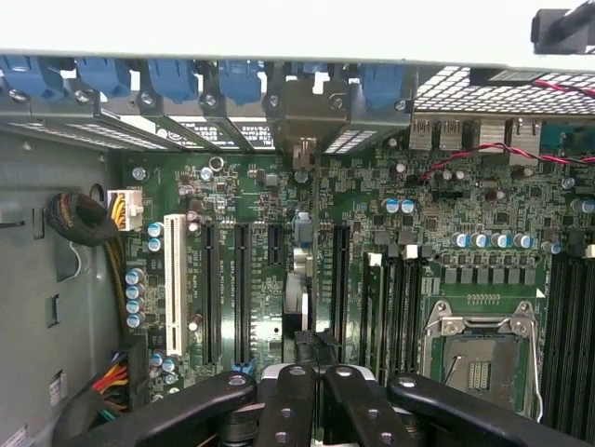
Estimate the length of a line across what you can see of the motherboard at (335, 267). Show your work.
Physical size ~ 27.3 cm
Endpoints: (126, 257), (550, 278)
Apparent size = sqrt((550 - 126)**2 + (278 - 257)**2) = 425 px
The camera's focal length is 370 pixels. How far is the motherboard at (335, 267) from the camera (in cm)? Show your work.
Distance = focal length * physical size / apparent size = 370 * 27.3 / 425 = 23.8 cm
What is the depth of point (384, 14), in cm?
7.6
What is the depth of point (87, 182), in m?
0.200
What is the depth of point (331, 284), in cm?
23.3
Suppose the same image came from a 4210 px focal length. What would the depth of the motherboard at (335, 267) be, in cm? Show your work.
Distance = focal length * physical size / apparent size = 4210 * 27.3 / 425 = 270.4 cm
